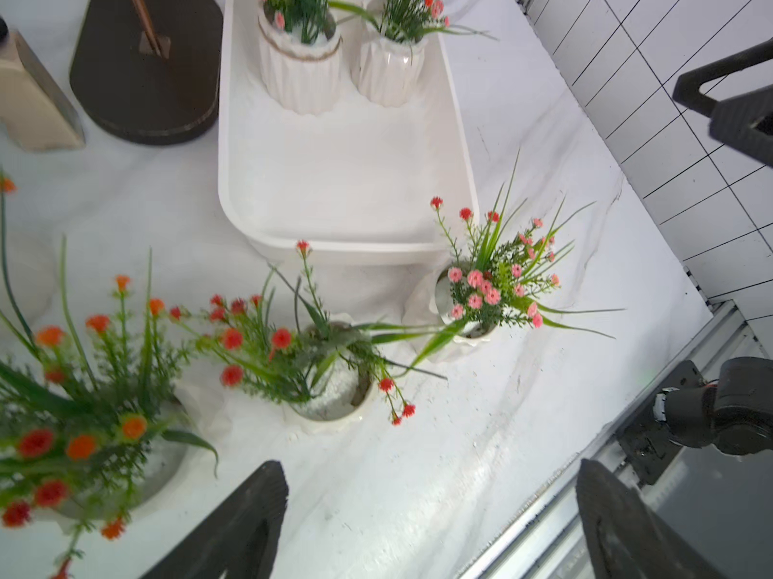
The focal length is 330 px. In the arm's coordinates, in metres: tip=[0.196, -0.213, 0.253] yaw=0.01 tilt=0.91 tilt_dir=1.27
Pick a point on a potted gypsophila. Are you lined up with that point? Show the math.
Potted gypsophila: pixel (75, 433)
Where the gripper would land if lowered straight down: (328, 444)
Gap right in the image ~ -0.125 m
Gap up in the image ~ 0.010 m
Image right, in the arm's axes = (cos(yaw), sin(yaw)) = (cos(0.01), sin(0.01)) = (1.000, 0.010)
Image up, in the arm's axes = (-sin(yaw), cos(yaw)) = (-0.010, 1.000)
Move = gap right * image right + gap up * image up = -0.125 * (1.000, 0.010) + 0.010 * (-0.010, 1.000) = (-0.125, 0.009) m
Target = tip + move = (0.196, -0.213) + (-0.125, 0.009) = (0.071, -0.204) m
Distance to move = sqrt((-0.125)**2 + 0.009**2) = 0.125 m
Lined up (within 0.02 m)? 0.125 >= 0.02, so no
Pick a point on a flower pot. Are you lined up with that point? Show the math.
Flower pot: pixel (300, 69)
Where the gripper would land if lowered straight down: (328, 444)
Gap right in the image ~ -0.073 m
Gap up in the image ~ 0.353 m
Image right, in the arm's axes = (cos(yaw), sin(yaw)) = (cos(0.01), sin(0.01)) = (1.000, 0.010)
Image up, in the arm's axes = (-sin(yaw), cos(yaw)) = (-0.010, 1.000)
Move = gap right * image right + gap up * image up = -0.073 * (1.000, 0.010) + 0.353 * (-0.010, 1.000) = (-0.077, 0.352) m
Target = tip + move = (0.196, -0.213) + (-0.077, 0.352) = (0.119, 0.139) m
Distance to move = sqrt((-0.077)**2 + 0.352**2) = 0.360 m
Lined up (within 0.02 m)? 0.360 >= 0.02, so no
